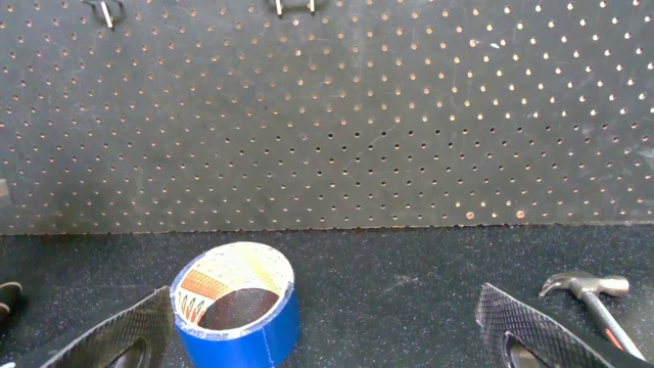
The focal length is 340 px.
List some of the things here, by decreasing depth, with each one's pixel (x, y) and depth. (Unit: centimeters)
claw hammer: [586, 286], 26.3 cm
blue tape roll: [267, 341], 22.3 cm

